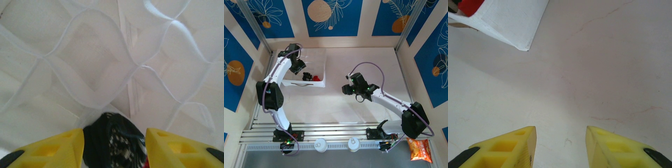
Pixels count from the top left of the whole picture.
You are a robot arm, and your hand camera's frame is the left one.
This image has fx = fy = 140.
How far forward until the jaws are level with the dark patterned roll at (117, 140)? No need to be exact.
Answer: 4 cm ahead.
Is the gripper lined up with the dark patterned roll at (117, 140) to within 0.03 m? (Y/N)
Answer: N
